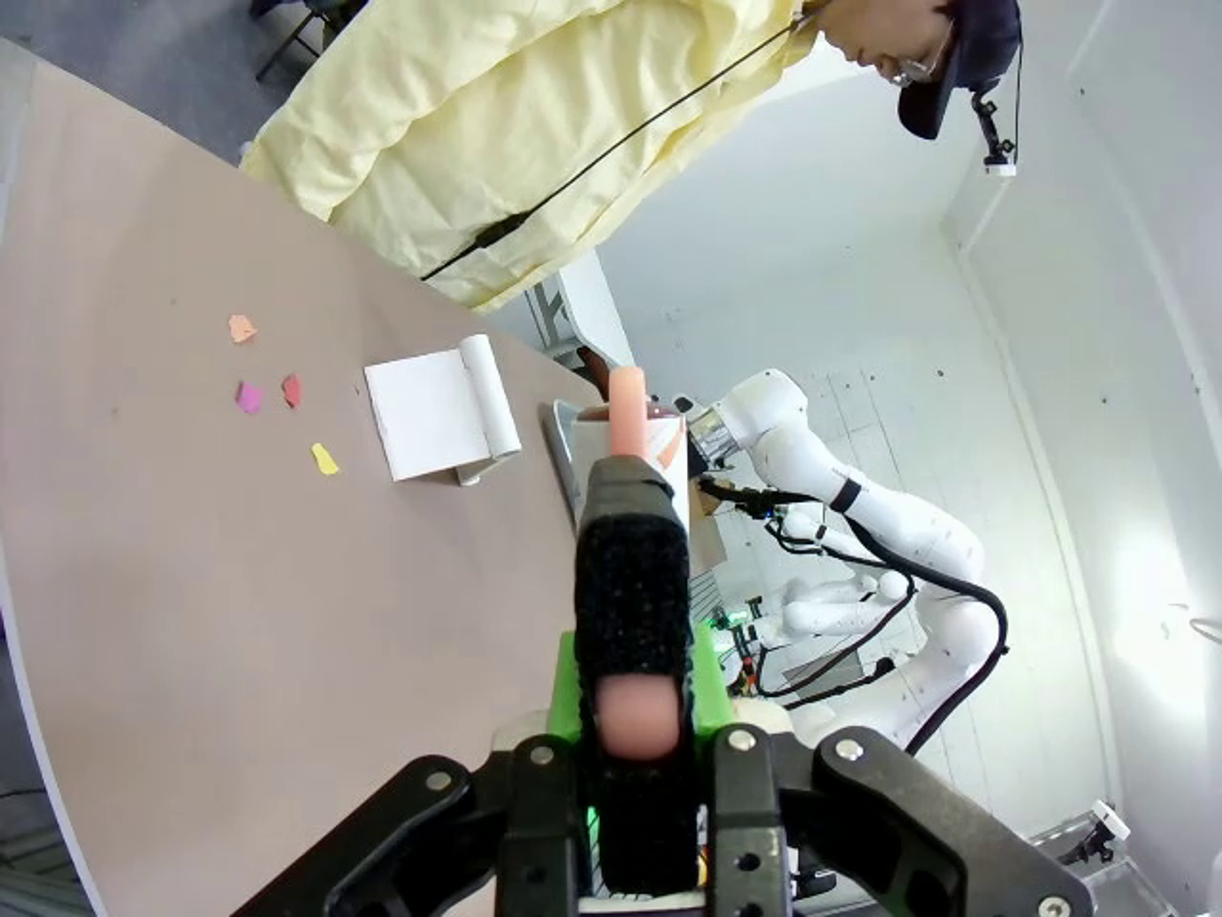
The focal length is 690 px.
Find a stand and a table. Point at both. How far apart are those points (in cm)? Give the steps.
Stand: pixel (443, 405), depth ≈ 57.0 cm
Table: pixel (155, 554), depth ≈ 29.2 cm
Offset in the image plane ≈ 13.4 cm
Depth offset = 57.0 − 29.2 = 27.8 cm
Straight-line distance = √(offset in the image plane² + depth offset²) = √(13.4² + 27.8²) = 30.9 cm
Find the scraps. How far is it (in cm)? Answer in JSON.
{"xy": [289, 392], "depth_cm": 44.2}
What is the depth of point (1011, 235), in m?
2.927
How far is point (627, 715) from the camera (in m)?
0.107
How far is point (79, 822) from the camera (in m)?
0.196
